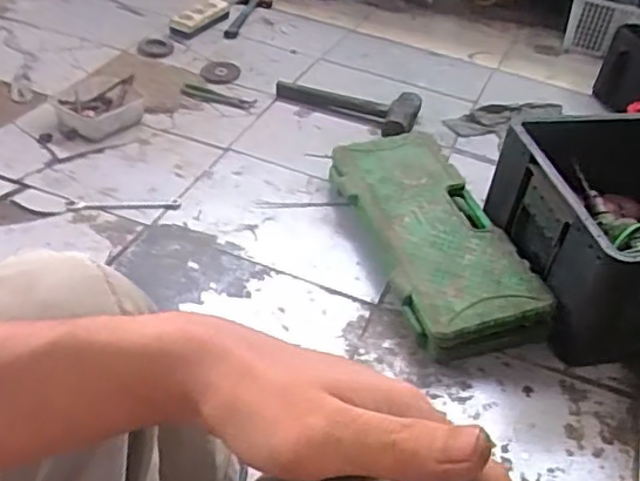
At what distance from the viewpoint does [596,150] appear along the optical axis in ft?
3.735

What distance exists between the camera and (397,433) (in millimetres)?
208

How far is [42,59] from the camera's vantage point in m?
1.567

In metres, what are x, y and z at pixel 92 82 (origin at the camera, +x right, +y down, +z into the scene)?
(-0.474, -0.329, 1.440)

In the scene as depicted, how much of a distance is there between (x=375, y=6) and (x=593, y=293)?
126.1 cm

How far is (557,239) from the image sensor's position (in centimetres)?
99.0

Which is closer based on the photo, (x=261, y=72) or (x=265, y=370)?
(x=265, y=370)

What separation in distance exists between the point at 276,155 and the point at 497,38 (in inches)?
33.00

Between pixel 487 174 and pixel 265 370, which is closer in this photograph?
pixel 265 370

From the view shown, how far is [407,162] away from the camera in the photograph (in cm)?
123.7

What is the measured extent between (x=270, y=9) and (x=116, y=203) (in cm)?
89.6

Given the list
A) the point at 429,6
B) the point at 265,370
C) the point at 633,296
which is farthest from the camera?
the point at 429,6

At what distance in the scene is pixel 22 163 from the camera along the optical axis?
1261mm

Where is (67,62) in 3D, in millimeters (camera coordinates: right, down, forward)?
(-567, -400, 1555)

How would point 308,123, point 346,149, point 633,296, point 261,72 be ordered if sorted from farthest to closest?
point 261,72 > point 308,123 > point 346,149 > point 633,296

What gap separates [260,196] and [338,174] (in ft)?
0.487

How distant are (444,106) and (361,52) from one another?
263 millimetres

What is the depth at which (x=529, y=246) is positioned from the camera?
1.091 metres

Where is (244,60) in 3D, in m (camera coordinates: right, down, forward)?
(-0.181, -0.433, 1.645)

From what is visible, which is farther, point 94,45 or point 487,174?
point 94,45

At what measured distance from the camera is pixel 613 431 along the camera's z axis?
0.915m

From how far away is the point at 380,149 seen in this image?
1282 mm

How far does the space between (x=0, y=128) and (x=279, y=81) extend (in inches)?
23.02
